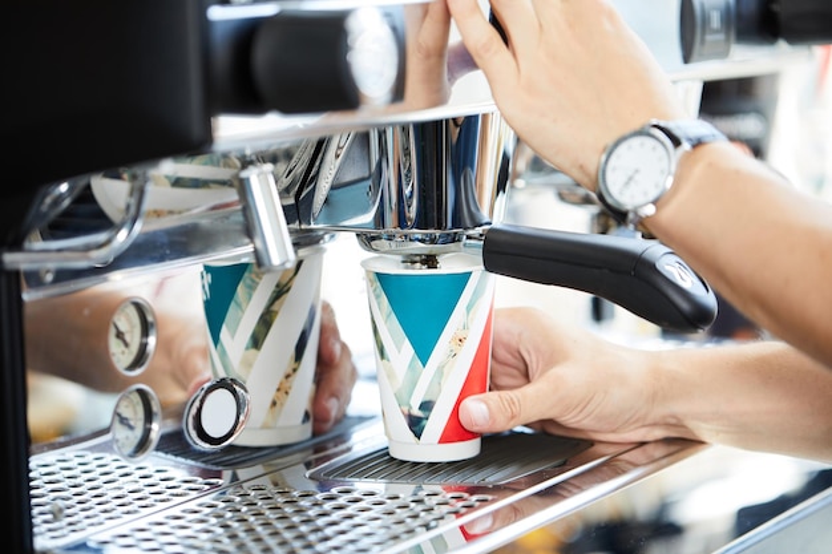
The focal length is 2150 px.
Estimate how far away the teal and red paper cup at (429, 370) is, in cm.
112.5
